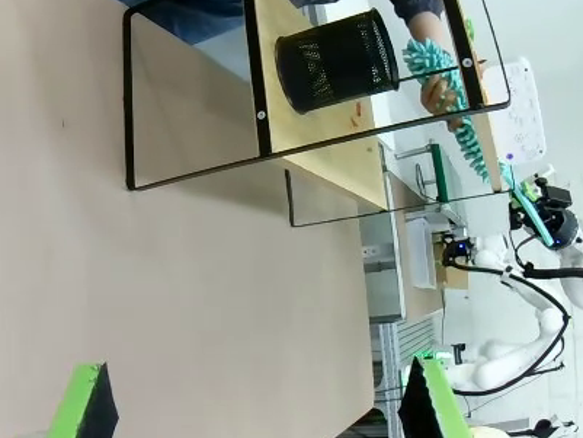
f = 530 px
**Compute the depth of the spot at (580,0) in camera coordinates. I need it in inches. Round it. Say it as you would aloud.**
one hundred six inches

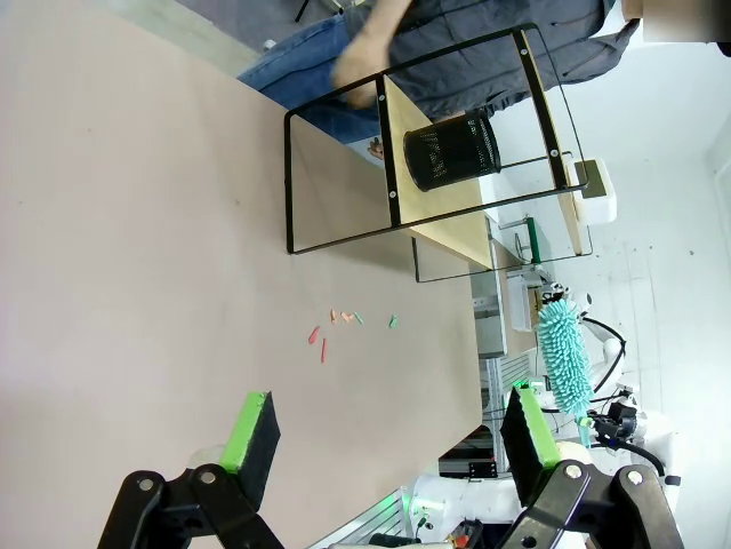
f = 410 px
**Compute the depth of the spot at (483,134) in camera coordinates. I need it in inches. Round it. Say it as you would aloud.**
eighteen inches

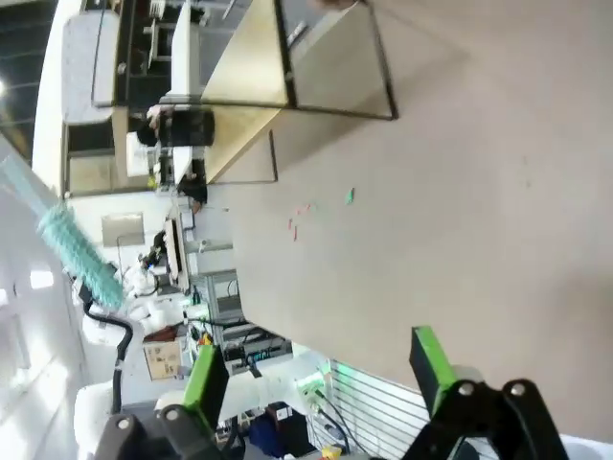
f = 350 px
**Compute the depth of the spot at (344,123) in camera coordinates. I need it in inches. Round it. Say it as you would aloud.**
twenty-one inches

